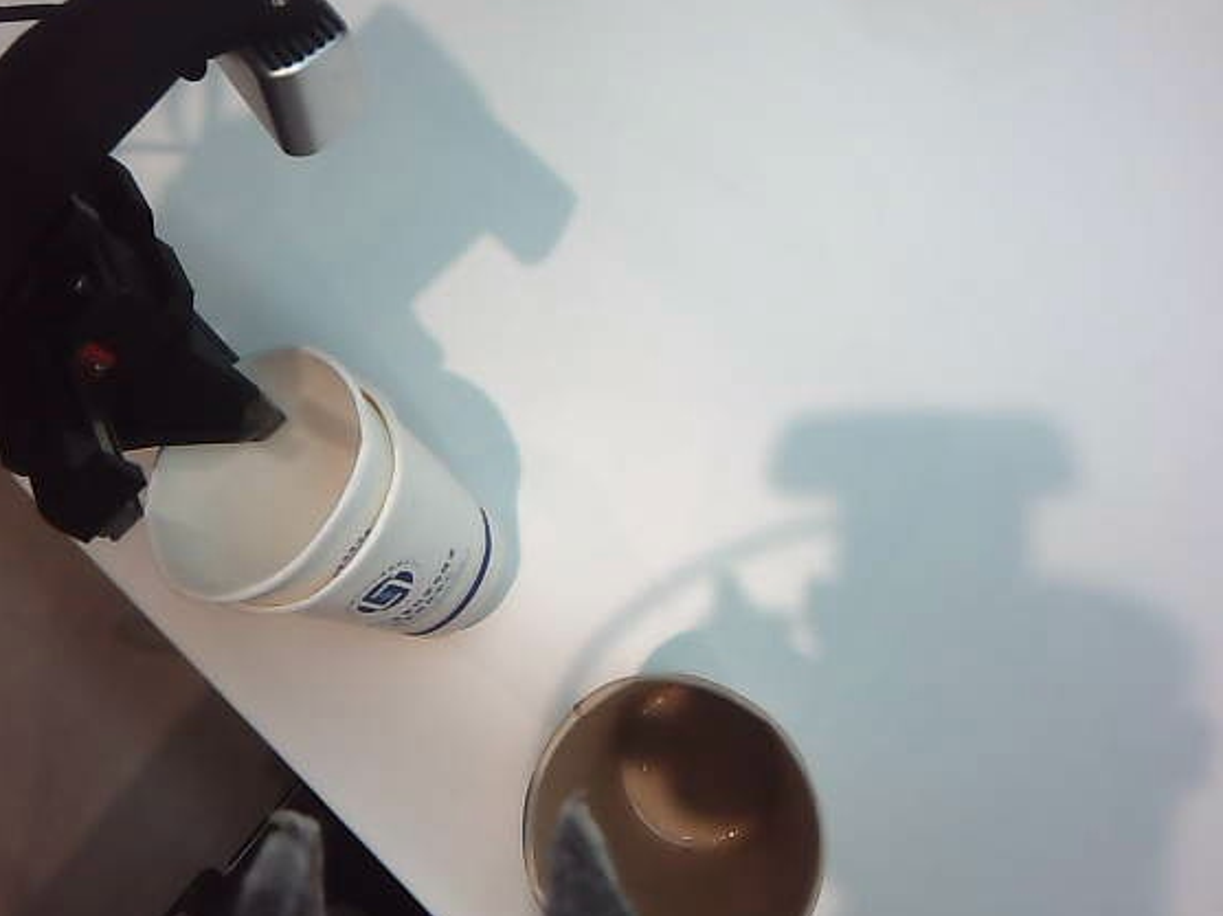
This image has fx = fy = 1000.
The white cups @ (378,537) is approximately 6.3 cm in width.
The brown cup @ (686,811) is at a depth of 32.8 cm.
